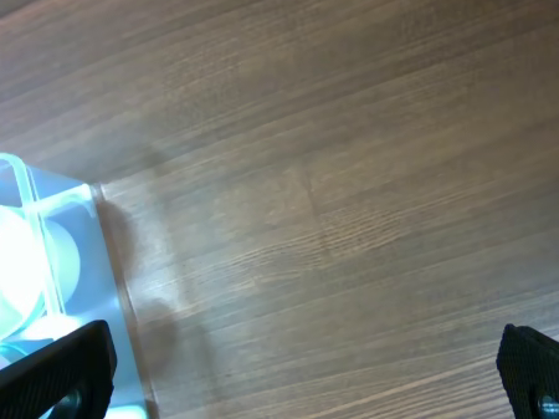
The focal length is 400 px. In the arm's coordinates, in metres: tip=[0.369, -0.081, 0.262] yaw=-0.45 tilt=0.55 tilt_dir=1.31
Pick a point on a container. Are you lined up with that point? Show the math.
Container: at (20, 284)
Going straight down, the gripper lands at: (353, 266)
Error right in the picture ≈ -0.324 m
Error up in the picture ≈ -0.020 m
Picture right, in the arm's axes = (cos(yaw), sin(yaw)) = (cos(-0.45), sin(-0.45)) = (0.900, -0.435)
Picture up, in the arm's axes = (-sin(yaw), cos(yaw)) = (0.435, 0.900)
Move = error right × picture right + error up × picture up = -0.324 × (0.900, -0.435) + (-0.020) × (0.435, 0.900) = (-0.300, 0.123) m
Target = tip + move = (0.369, -0.081) + (-0.300, 0.123) = (0.069, 0.042) m
Distance to move = √((-0.300)² + 0.123²) = 0.324 m
Lined up (within 0.02 m)? 0.324 ≥ 0.02, so no
